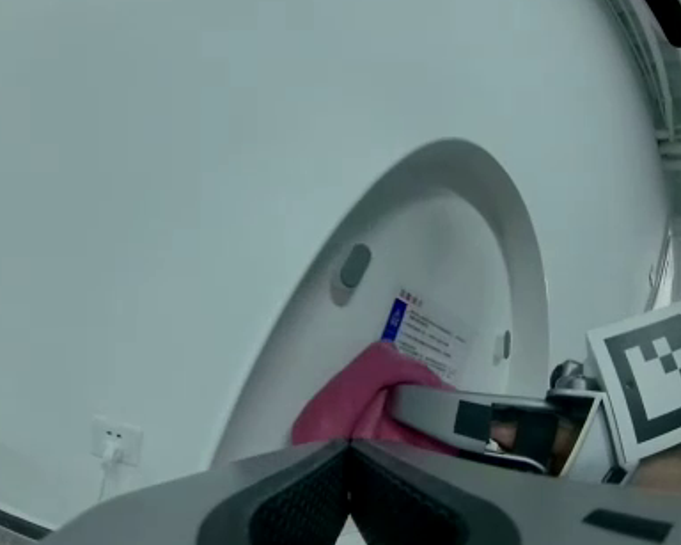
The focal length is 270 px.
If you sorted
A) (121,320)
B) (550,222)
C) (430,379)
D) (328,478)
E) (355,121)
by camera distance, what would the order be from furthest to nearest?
(550,222)
(355,121)
(121,320)
(430,379)
(328,478)

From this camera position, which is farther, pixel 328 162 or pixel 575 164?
pixel 575 164

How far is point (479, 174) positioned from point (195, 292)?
381mm

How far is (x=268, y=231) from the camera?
347mm

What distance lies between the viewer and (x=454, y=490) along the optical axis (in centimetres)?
5.4

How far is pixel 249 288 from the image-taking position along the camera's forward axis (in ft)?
1.144

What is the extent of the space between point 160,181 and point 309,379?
30.9cm

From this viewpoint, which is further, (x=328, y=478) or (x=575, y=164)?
(x=575, y=164)

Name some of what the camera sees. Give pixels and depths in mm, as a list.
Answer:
- lid [458, 270]: 286 mm
- cloth [369, 402]: 175 mm

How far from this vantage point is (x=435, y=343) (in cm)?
26.7

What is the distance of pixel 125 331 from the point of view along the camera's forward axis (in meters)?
0.304

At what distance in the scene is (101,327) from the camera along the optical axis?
29.1cm

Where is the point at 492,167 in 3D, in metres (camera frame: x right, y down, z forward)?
(0.167, -0.121, 0.272)

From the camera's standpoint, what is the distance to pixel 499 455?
0.111 m

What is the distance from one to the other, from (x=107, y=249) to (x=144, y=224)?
6.1cm

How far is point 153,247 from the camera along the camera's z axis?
12.22 inches

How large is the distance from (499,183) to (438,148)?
0.118 meters

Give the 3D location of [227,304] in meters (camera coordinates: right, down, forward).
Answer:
(-0.154, 0.041, 0.348)
